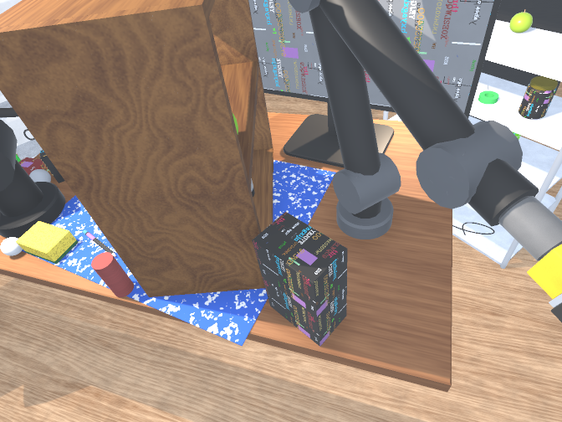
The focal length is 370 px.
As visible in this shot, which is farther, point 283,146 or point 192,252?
point 283,146

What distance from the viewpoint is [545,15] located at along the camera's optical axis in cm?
175.5

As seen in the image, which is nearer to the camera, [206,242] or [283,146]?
[206,242]

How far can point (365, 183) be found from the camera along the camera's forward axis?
56.2cm

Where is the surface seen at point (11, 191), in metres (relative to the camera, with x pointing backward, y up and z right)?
(-0.707, 0.038, -0.519)

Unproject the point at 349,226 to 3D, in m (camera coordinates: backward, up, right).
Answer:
(-0.623, -0.027, 0.118)

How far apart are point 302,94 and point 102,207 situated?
0.50 meters

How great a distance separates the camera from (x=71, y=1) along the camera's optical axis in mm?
355

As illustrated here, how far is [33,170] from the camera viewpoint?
2.854ft

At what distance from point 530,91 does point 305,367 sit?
1232 mm

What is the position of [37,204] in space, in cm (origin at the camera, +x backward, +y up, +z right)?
(-75.6, 1.3, -50.3)

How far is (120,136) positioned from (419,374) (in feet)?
1.51

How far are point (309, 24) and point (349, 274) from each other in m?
0.46

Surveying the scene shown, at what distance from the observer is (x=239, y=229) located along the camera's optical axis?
0.49m

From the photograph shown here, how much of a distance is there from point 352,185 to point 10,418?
1611mm

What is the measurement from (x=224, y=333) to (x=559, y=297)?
1.355 ft

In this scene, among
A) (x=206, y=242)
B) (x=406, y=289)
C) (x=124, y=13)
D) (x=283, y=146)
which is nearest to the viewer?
(x=124, y=13)

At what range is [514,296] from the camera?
1.46 meters

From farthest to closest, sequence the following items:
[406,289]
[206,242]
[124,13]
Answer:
1. [406,289]
2. [206,242]
3. [124,13]

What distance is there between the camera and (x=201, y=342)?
1492 millimetres

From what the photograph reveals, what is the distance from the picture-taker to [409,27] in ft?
1.98

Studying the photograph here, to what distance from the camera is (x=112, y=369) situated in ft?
4.79
